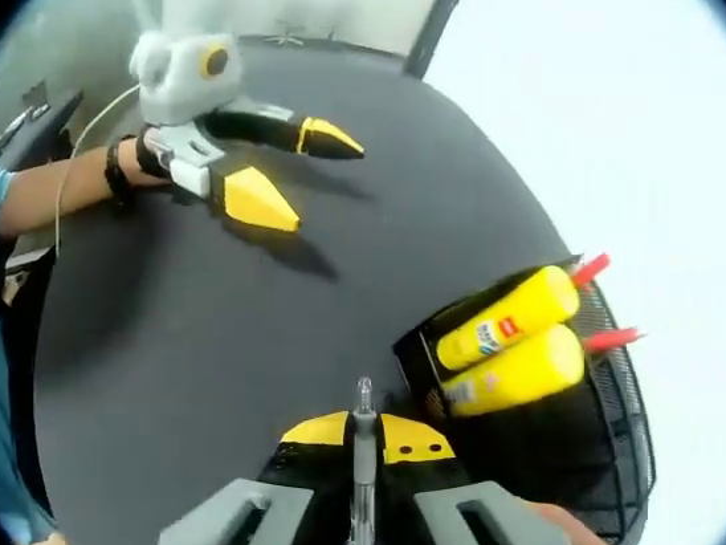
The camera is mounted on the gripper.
What's the z-distance of pixel 580,210 from the camera? Reply in plain English. The camera sees pixel 580,210 at a depth of 34.8 centimeters.
When you look at this photo, can you tell me which of the two, pixel 298,321 or pixel 443,92, is positioned farther away from the camera that took it? Reply in plain English. Seen from the camera, of pixel 298,321 and pixel 443,92 the further one is pixel 443,92.
Which object lies further away from the lens, pixel 500,133 or pixel 158,146? Reply in plain English. Of the two, pixel 500,133 and pixel 158,146, the farther is pixel 500,133.
Tell me the distance between the camera and pixel 284,69. Reply in plain English. Seen from the camera, pixel 284,69 lies at a depth of 45.1 centimeters.
depth of pixel 264,149
Reply in plain English. The camera sees pixel 264,149 at a depth of 28.0 centimeters.
Please give distance of pixel 264,149 from pixel 158,146. Reply in plain English. Straight-line distance, pixel 264,149 to pixel 158,146: 15.0 centimeters.
